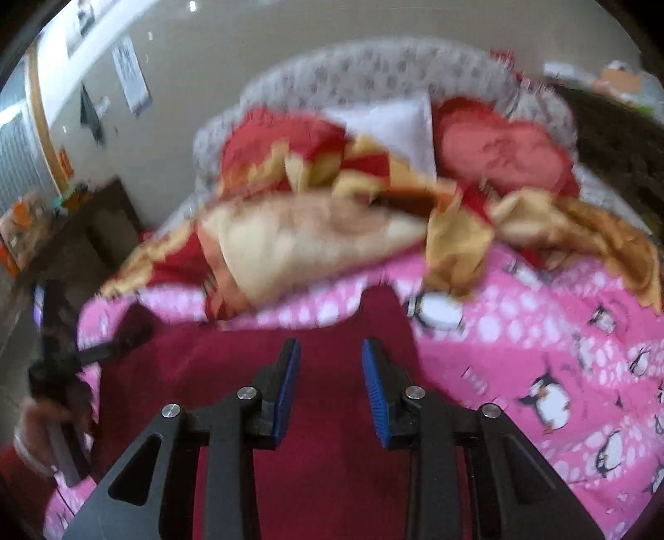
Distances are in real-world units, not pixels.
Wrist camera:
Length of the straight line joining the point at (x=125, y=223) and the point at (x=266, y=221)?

about 185.3 centimetres

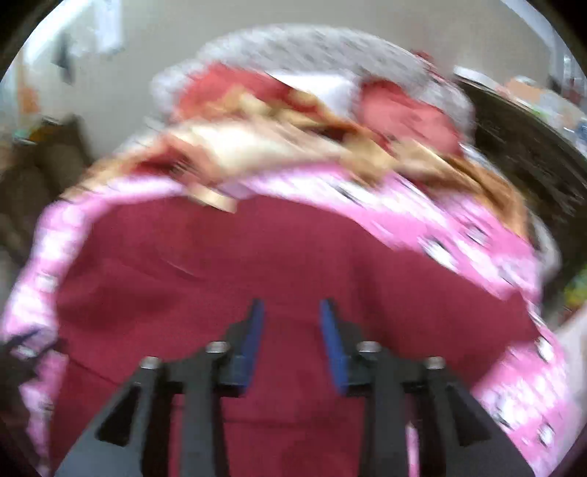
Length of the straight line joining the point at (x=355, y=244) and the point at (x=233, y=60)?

about 81.9 centimetres

